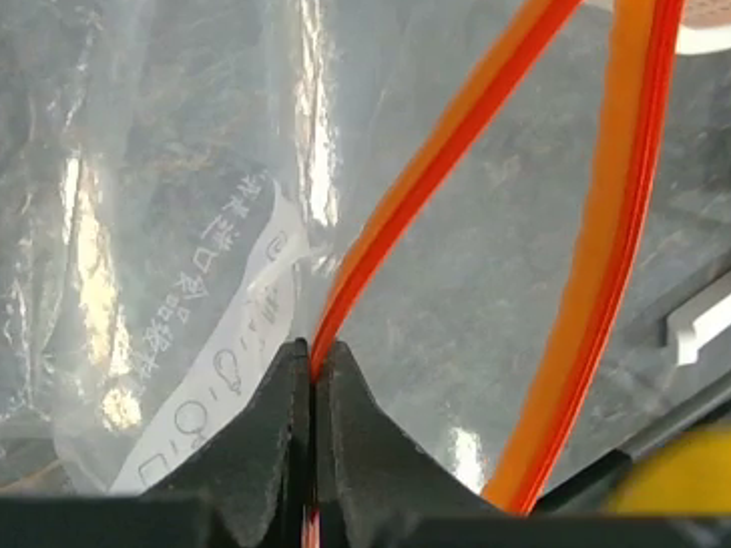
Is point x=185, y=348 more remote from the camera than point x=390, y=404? no
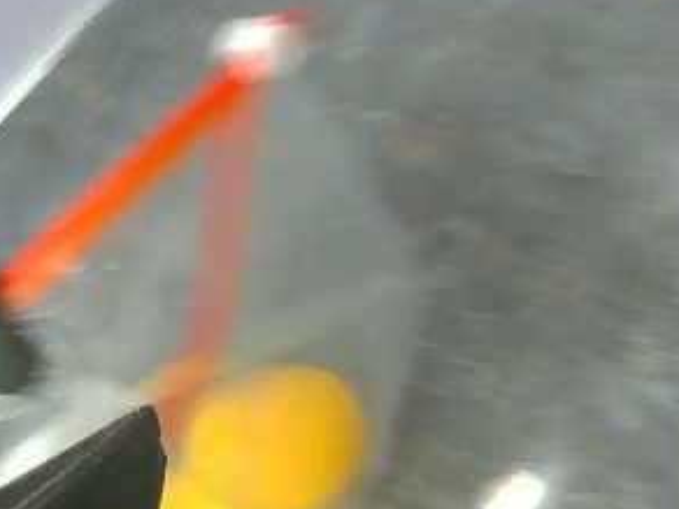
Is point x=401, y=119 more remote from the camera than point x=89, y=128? no
